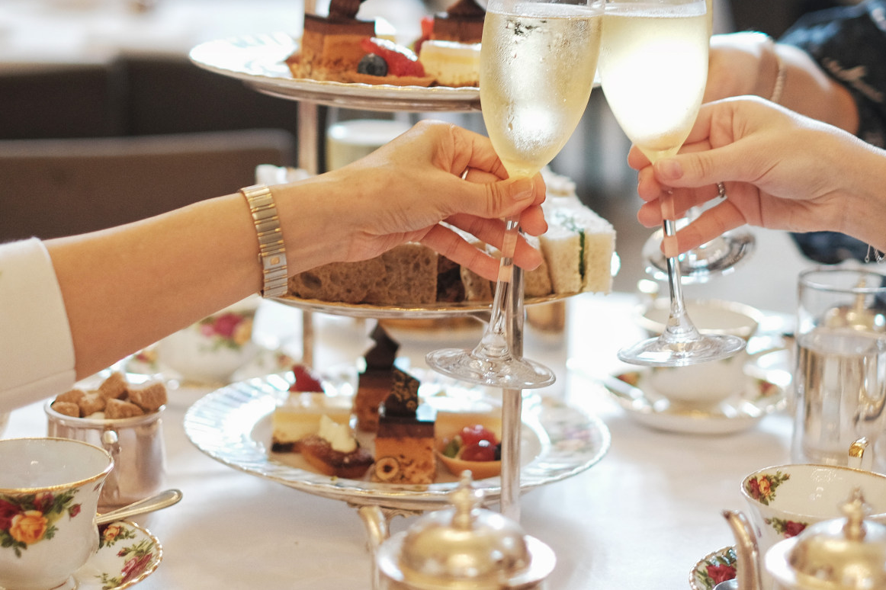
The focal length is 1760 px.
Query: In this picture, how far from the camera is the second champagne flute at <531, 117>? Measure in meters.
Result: 0.921
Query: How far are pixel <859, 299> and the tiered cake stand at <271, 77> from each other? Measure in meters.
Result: 0.408
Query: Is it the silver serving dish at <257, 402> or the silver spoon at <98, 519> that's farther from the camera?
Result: silver serving dish
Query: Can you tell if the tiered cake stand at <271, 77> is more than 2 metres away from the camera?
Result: no
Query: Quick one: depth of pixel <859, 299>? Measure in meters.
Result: 1.135
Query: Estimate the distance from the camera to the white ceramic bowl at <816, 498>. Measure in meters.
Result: 0.921
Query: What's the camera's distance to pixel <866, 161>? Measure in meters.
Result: 1.041
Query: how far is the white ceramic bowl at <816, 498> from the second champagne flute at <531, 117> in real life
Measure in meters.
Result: 0.249
